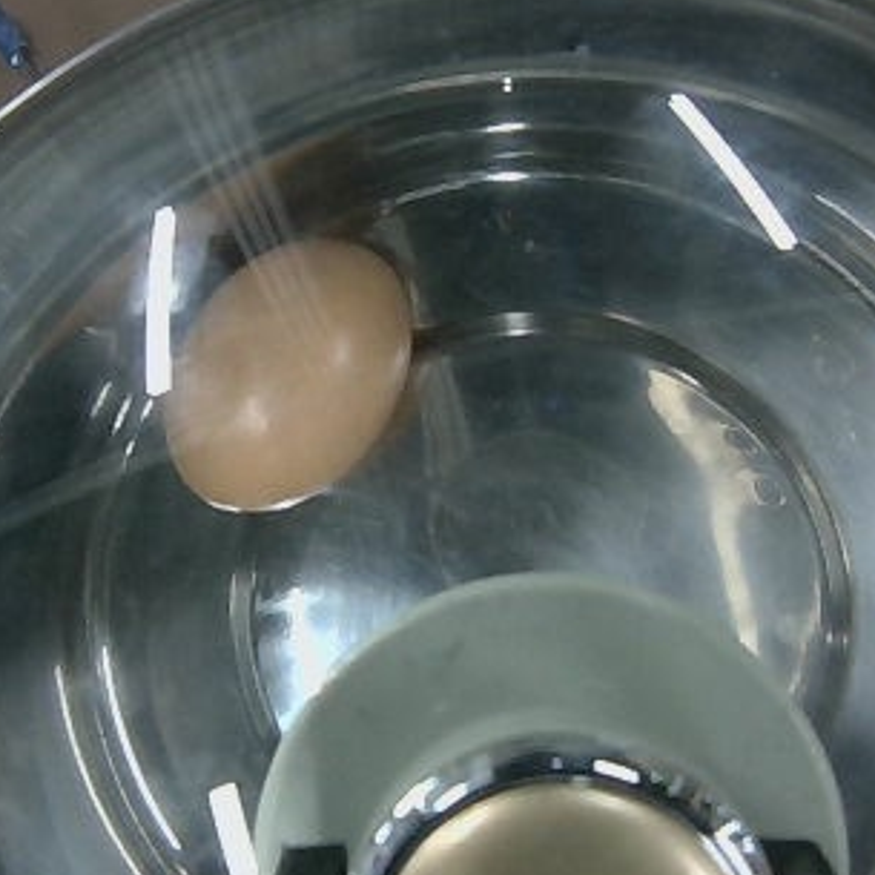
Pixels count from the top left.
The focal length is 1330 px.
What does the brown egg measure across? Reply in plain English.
I'd say 4.2 cm.

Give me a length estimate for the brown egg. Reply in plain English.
Roughly 5.9 cm.

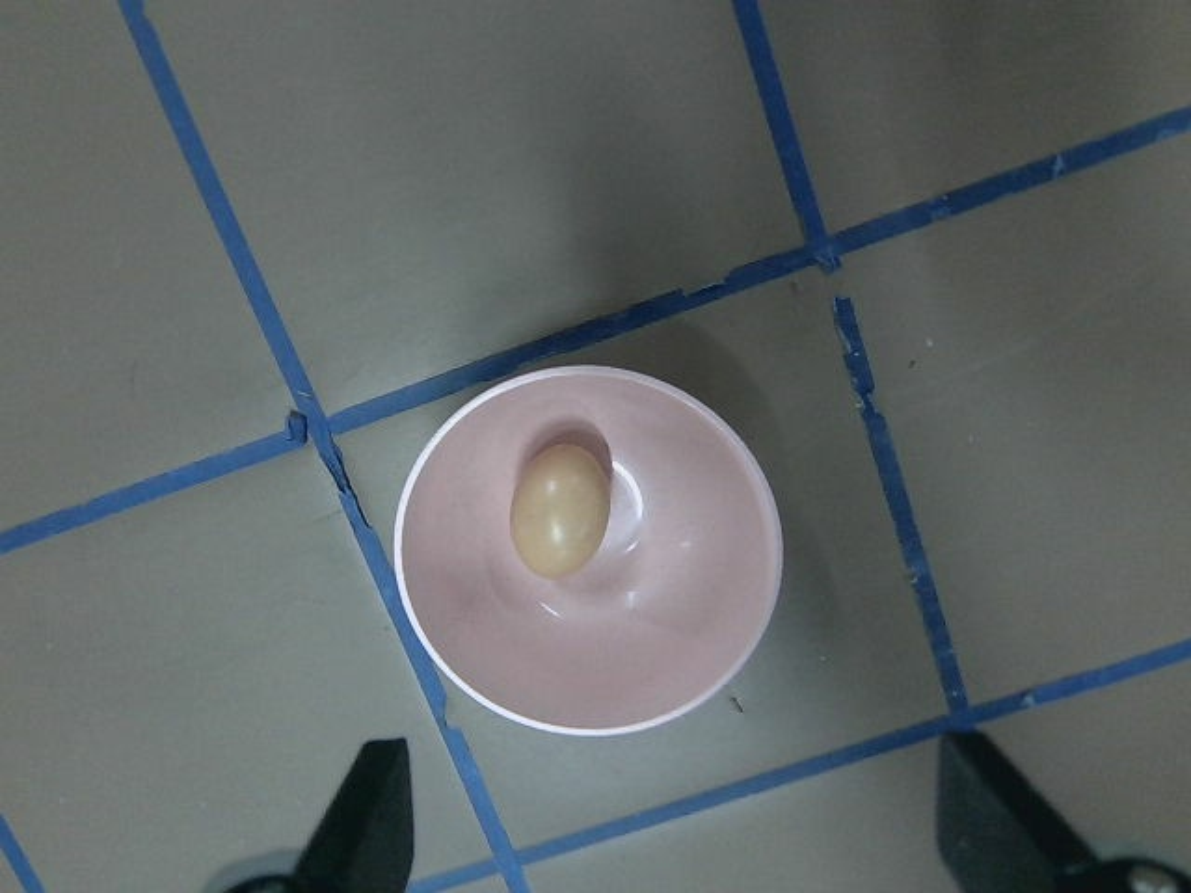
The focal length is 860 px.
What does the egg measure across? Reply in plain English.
I'd say 4.2 cm.

